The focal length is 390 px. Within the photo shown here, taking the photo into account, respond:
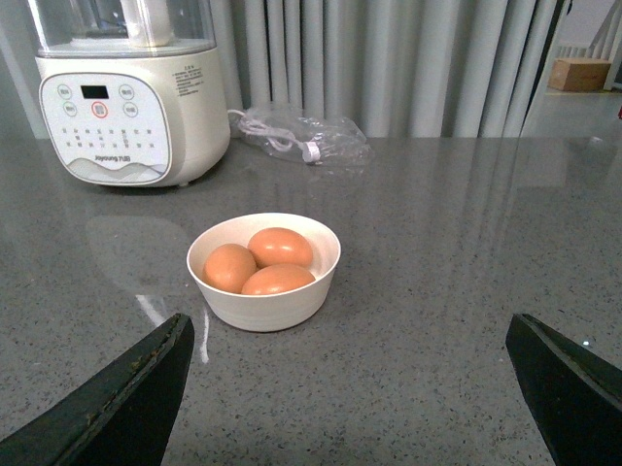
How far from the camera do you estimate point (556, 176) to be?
0.54 metres

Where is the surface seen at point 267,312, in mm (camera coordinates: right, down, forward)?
(-30, 51, 263)

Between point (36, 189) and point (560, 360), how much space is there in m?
0.63

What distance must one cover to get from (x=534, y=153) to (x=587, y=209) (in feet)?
0.66

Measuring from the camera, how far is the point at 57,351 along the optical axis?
0.892 ft

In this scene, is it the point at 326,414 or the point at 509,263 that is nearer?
the point at 326,414

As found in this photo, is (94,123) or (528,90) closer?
(94,123)

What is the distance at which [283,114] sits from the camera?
2.205 ft

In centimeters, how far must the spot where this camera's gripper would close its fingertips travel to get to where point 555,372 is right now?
4.8

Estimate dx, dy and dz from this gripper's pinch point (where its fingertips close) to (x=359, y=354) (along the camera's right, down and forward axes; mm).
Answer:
(25, 59, 167)

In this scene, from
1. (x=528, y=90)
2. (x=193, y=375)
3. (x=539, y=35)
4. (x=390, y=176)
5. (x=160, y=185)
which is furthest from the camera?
(x=528, y=90)

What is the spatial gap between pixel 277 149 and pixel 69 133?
293 mm

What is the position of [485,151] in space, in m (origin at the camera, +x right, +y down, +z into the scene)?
(0.287, -0.142, 0.637)

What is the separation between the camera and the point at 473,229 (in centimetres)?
41.6

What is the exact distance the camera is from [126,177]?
0.47 metres

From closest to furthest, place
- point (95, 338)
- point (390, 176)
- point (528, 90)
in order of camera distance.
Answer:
point (95, 338), point (390, 176), point (528, 90)

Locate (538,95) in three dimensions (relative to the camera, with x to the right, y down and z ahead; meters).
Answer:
(0.408, -0.256, 0.690)

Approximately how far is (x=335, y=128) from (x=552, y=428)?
0.58 m

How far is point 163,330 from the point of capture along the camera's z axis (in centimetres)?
8.9

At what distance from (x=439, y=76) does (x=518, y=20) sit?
139 millimetres

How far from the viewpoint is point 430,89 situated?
68.4 centimetres

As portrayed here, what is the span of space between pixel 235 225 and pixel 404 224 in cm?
19.2

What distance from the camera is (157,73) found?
0.42 meters

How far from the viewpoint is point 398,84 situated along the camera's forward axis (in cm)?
69.2

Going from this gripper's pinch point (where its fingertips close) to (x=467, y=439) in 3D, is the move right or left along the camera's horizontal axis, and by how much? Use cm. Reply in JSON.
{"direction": "right", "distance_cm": 7.9}

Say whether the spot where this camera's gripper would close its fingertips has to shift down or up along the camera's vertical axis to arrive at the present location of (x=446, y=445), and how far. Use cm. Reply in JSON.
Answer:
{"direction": "down", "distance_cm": 9.2}

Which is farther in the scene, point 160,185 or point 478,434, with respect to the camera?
point 160,185
